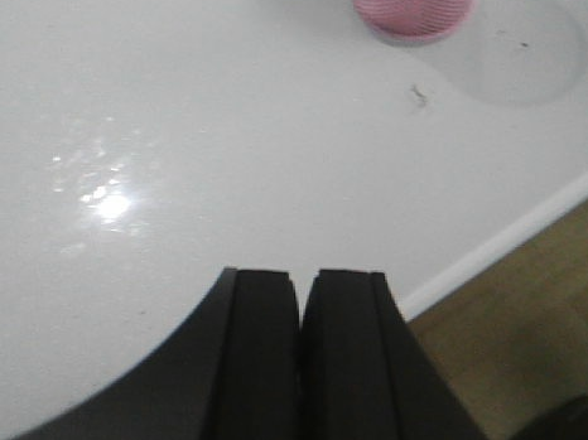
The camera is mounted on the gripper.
> How far is the spot at (x=565, y=357) from where the picture was taken?
Approx. 96.4 cm
> Give me the range from the camera to the spot at (x=541, y=48).
Approx. 37.3 cm
> Guess how far the spot at (x=574, y=64) is from the lens.
Approx. 36.7 cm
> Compute the depth of the spot at (x=343, y=271) in camera coordinates.
Approx. 11.4 cm
> Which one is more in the foreground, the spot at (x=76, y=0) or the spot at (x=492, y=111)?
The spot at (x=492, y=111)
> Between the spot at (x=506, y=169) and the spot at (x=343, y=271), how far is it?
Approx. 25.9 cm
